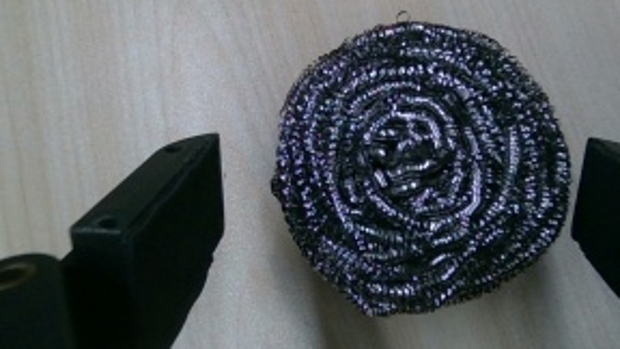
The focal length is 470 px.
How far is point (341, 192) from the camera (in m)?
0.09
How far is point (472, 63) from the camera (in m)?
0.09
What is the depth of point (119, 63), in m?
0.13
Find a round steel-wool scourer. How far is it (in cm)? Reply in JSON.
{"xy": [420, 182], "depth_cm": 8.8}
